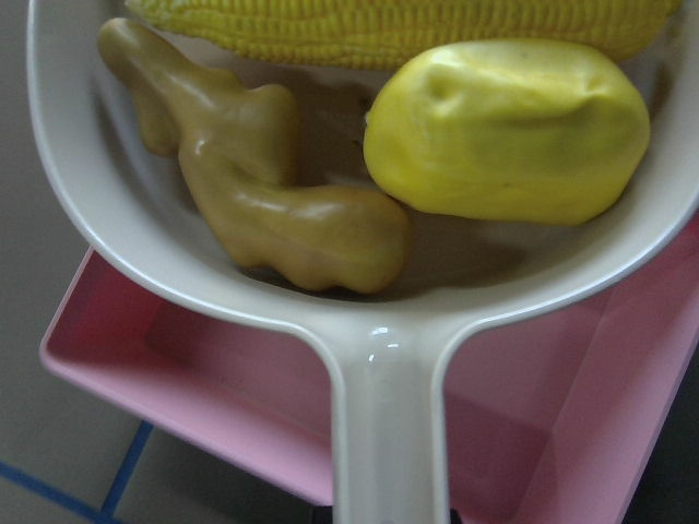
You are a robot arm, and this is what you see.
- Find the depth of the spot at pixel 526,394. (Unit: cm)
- 36.4 centimetres
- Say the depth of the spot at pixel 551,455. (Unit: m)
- 0.345 metres
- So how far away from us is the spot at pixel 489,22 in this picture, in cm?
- 14.9 centimetres
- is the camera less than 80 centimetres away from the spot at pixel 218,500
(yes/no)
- yes
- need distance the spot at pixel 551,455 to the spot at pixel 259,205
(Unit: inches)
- 11.4 inches
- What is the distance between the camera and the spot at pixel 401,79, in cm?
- 14.5 centimetres
